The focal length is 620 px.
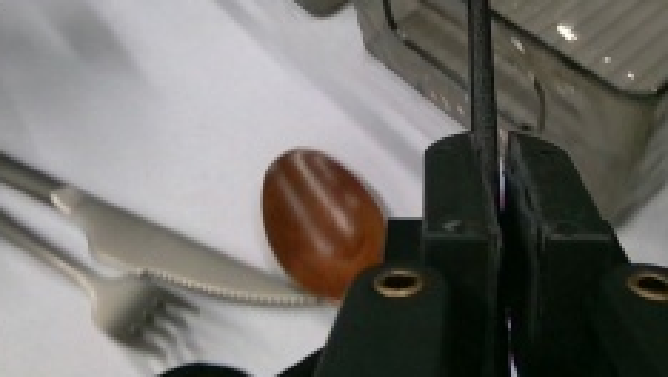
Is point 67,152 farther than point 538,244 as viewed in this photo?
Yes

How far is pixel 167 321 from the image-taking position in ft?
0.794

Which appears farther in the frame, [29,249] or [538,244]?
[29,249]

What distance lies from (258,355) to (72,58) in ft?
0.667

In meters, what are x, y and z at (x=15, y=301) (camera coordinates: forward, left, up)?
(0.264, 0.121, -0.042)

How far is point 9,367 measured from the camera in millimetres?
248

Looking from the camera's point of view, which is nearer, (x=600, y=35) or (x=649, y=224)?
(x=649, y=224)

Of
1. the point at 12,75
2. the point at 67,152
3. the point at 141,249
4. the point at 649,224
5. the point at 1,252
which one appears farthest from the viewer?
the point at 12,75

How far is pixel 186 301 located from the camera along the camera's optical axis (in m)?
0.245

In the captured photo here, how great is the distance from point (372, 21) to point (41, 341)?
0.179m

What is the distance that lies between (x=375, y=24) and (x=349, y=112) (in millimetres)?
41

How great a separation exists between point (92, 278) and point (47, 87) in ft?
0.405

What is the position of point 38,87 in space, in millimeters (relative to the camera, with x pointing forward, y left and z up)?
(334, 147, 52)

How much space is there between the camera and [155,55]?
33.0 centimetres

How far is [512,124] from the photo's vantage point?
0.224 m

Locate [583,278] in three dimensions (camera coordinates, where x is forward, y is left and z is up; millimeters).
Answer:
(71, -29, -11)

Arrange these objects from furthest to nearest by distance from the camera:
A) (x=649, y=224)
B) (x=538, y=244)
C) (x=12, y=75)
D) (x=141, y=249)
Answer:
(x=12, y=75) > (x=141, y=249) > (x=649, y=224) > (x=538, y=244)

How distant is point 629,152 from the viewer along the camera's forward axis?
17.9cm

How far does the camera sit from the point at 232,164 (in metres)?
0.278

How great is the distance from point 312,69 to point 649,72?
6.09 inches

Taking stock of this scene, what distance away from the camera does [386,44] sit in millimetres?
271

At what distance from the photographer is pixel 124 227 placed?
0.877 ft

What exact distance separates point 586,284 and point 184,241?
0.674ft
